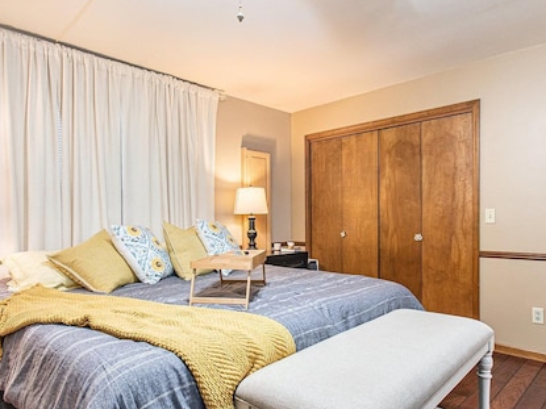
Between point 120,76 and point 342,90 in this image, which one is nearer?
point 120,76

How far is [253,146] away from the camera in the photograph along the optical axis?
4.25 metres

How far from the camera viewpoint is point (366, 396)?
1.07 m

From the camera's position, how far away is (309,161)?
4.50 m

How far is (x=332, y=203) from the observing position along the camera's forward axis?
427 cm

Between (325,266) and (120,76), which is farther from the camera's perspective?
(325,266)

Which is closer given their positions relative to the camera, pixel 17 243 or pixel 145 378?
pixel 145 378

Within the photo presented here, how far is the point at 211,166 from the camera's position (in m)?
3.68

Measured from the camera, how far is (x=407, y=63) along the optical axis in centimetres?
324

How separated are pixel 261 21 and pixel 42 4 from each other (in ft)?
4.21

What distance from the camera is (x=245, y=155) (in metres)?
4.12

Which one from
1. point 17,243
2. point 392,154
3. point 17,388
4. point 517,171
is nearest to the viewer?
point 17,388

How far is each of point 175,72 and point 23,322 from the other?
8.09ft

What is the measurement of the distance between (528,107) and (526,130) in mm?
179

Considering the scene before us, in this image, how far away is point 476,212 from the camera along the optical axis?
321cm

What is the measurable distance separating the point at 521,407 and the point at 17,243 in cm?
317

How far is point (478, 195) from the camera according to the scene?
10.5ft

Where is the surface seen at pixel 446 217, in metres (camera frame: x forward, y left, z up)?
(3.38, -1.50, -0.11)

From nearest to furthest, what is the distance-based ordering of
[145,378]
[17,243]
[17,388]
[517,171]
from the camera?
[145,378], [17,388], [17,243], [517,171]

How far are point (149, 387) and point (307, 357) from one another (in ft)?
1.70

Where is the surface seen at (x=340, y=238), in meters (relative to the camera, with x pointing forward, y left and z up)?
(4.20, -0.72, -0.37)

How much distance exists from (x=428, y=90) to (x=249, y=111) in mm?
1788

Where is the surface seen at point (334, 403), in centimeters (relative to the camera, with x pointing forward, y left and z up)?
(105, -17, -53)
